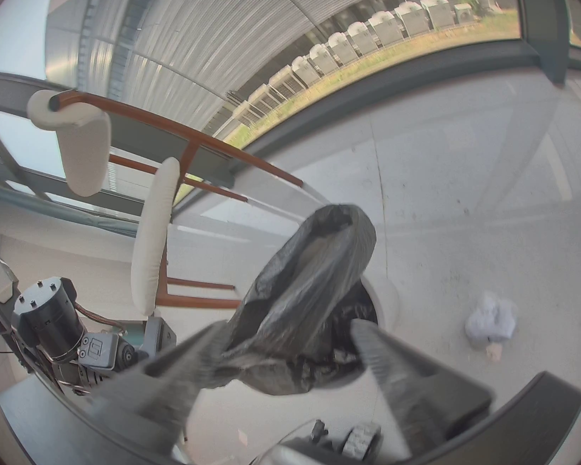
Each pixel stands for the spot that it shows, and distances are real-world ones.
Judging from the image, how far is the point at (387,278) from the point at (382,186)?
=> Around 240 millimeters.
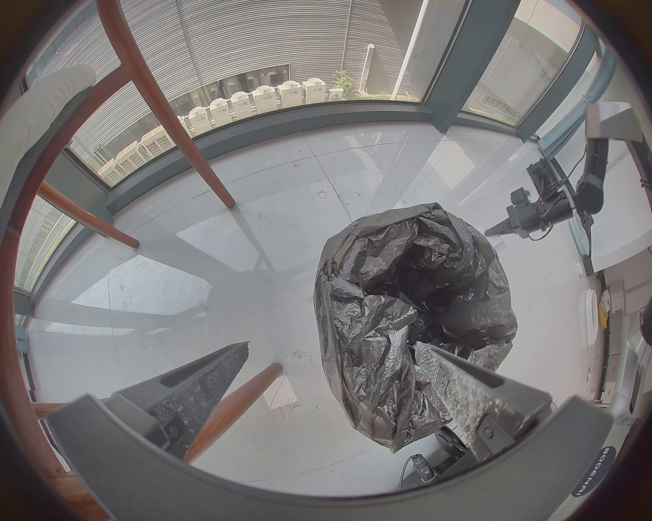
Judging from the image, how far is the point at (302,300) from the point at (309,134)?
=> Around 563 millimeters.
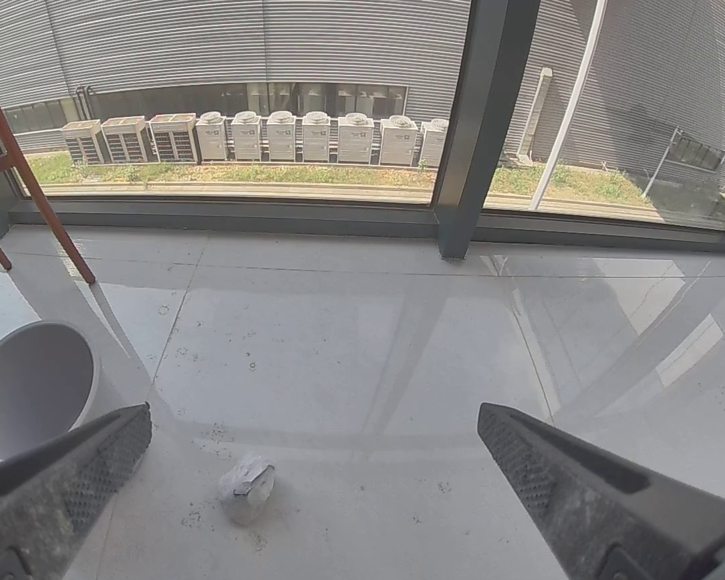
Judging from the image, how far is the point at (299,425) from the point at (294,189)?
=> Around 651 millimeters.
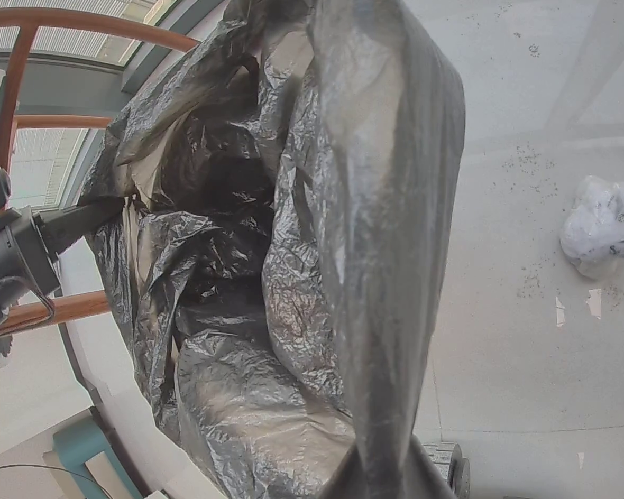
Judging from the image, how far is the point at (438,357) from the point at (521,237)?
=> Around 197 millimeters.
